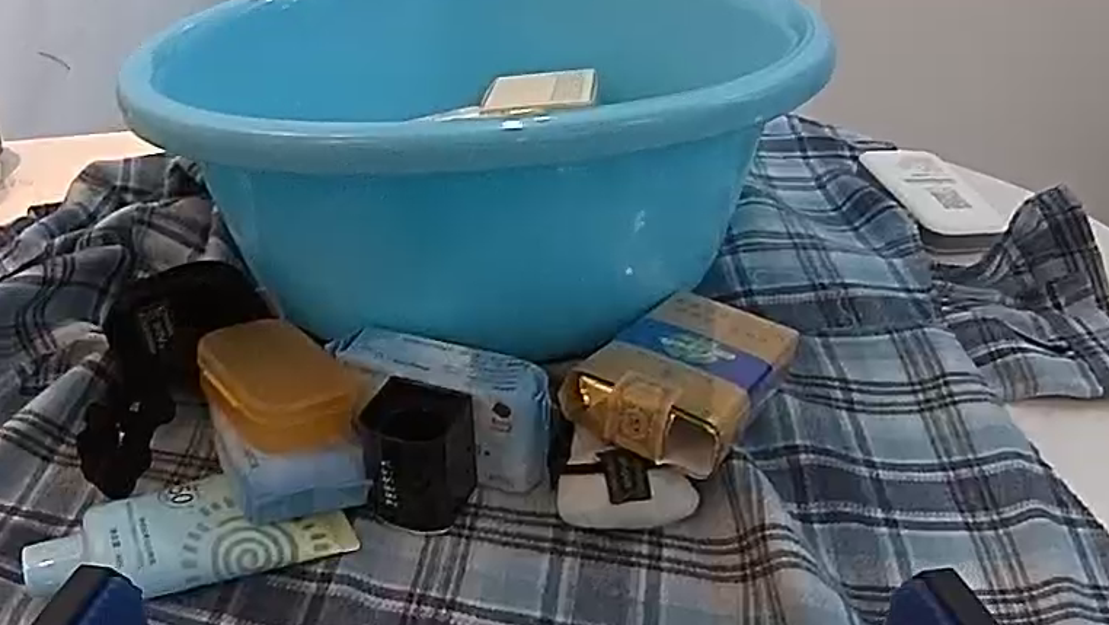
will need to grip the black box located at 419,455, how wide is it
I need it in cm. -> 3.6 cm
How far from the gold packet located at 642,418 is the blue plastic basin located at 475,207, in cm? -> 8.3 cm
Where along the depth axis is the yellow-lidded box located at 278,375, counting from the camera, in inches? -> 11.5 in
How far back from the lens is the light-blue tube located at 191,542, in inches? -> 10.4 in
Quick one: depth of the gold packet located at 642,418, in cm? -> 27.0 cm
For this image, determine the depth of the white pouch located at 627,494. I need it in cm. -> 27.3 cm
